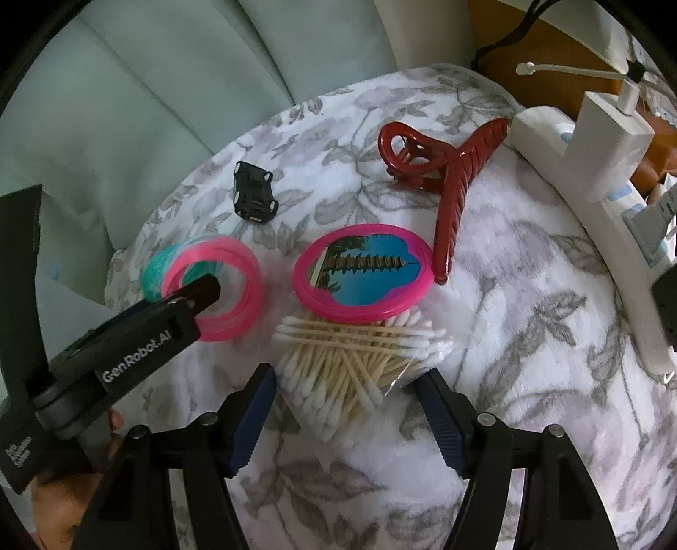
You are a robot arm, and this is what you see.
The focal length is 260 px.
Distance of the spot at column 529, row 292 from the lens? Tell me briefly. The spot at column 529, row 292 lies at roughly 10.4 centimeters from the camera.
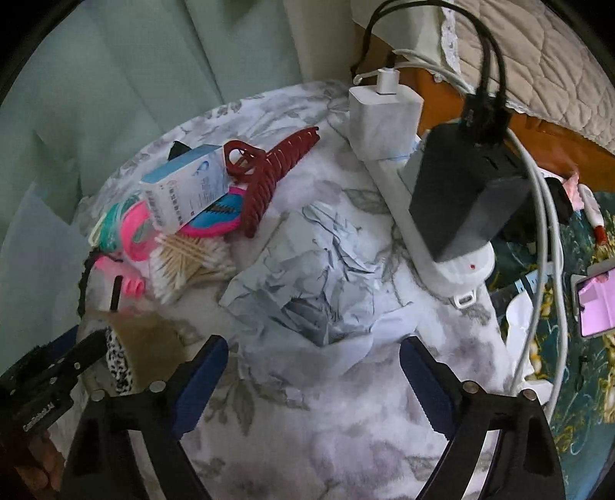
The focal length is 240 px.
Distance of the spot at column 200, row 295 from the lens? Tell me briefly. The spot at column 200, row 295 lies at roughly 17.1 centimeters from the camera.
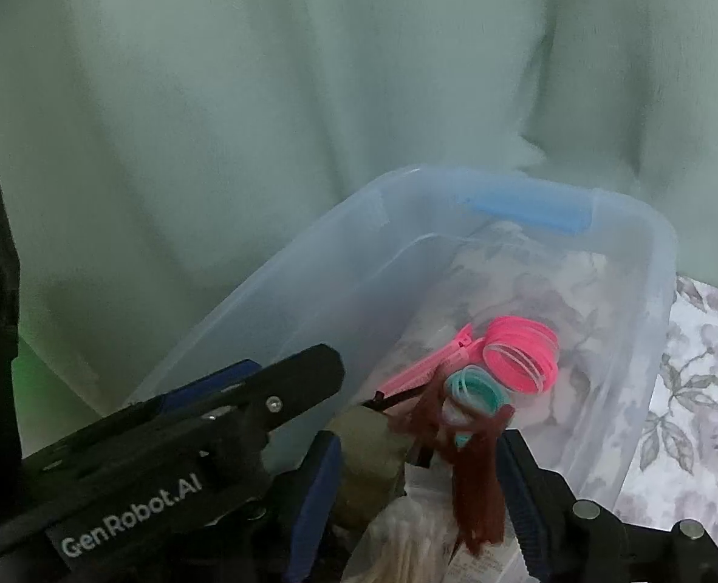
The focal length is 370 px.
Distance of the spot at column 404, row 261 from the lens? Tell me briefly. The spot at column 404, row 261 lies at roughly 30.2 centimeters from the camera.
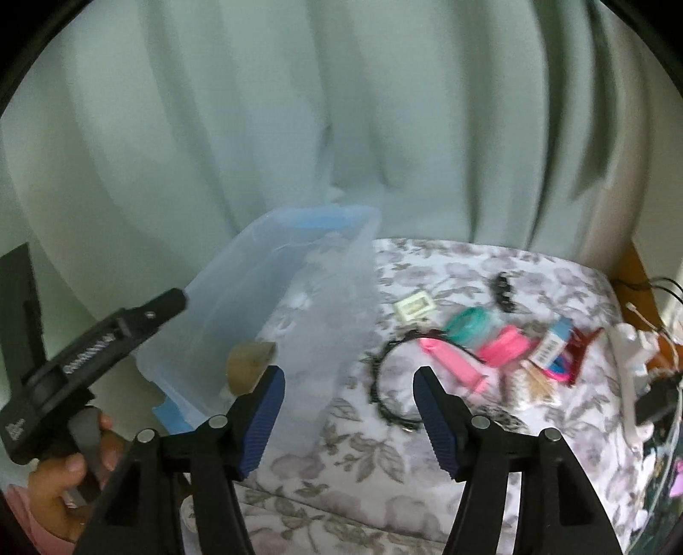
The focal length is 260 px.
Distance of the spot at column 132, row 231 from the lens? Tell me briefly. The spot at column 132, row 231 lies at roughly 27.2 centimeters from the camera.
